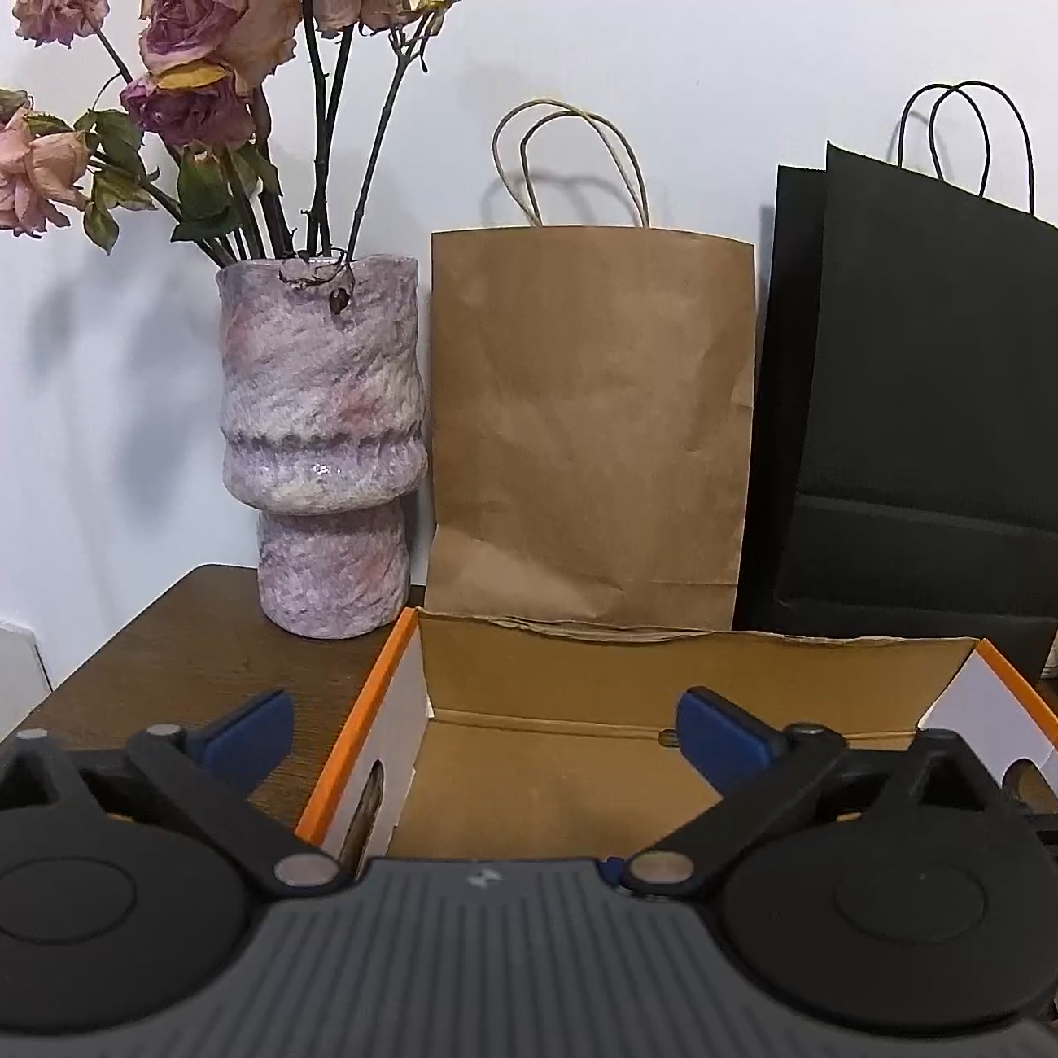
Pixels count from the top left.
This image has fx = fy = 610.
What's the depth to the black paper bag, in cm? Answer in JSON.
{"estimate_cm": 26.2}
Teleop here, how wide is the pink vase so I can set the jaws, in cm? Answer in JSON.
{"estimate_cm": 12.4}
